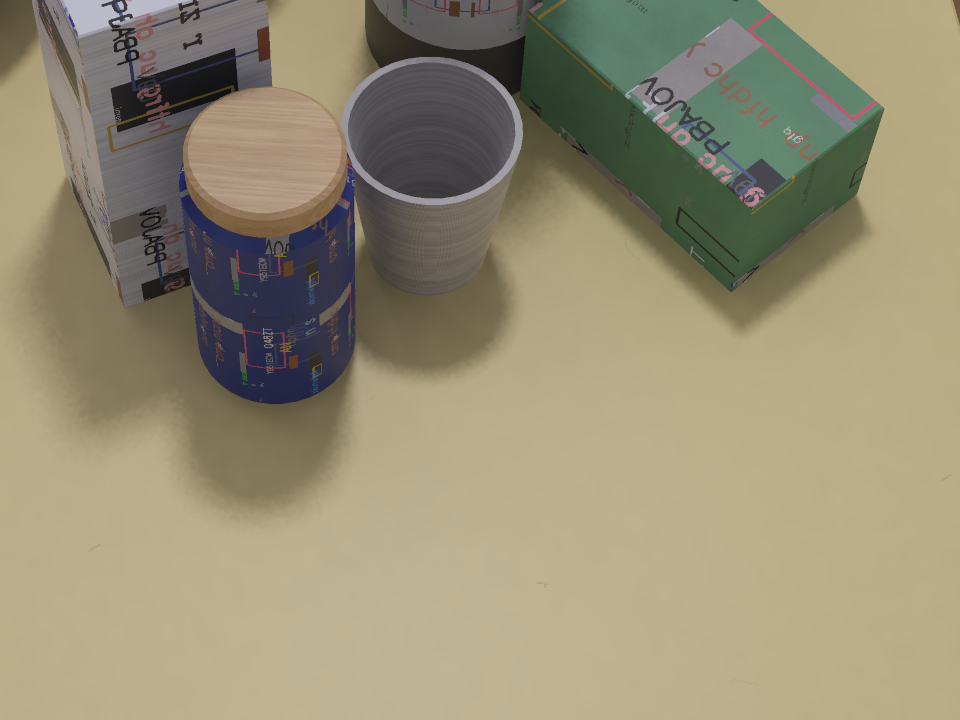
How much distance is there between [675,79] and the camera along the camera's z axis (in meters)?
0.966

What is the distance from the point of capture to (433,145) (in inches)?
38.52

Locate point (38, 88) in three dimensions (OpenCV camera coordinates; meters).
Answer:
(-0.196, -0.121, 1.030)

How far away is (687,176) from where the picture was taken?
96.0 cm

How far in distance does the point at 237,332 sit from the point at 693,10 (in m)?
0.245

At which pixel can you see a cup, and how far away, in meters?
[430, 155], 0.983 meters

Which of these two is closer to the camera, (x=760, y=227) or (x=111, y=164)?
(x=111, y=164)

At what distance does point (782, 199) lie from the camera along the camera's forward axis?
0.953 metres

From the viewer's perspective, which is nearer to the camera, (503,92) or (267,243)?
(267,243)

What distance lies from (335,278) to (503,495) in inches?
4.66

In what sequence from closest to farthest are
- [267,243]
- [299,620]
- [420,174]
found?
[267,243], [299,620], [420,174]

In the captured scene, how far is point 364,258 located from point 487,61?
4.05 inches

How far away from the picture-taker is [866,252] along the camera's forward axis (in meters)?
1.004

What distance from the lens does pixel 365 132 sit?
3.113ft

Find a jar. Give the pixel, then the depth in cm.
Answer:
(270, 243), 84.9 cm

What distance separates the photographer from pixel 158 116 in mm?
874

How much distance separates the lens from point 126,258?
94.3 cm

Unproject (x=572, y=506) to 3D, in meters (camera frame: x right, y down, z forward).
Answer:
(0.037, 0.059, 0.936)

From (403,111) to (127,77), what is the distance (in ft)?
0.488
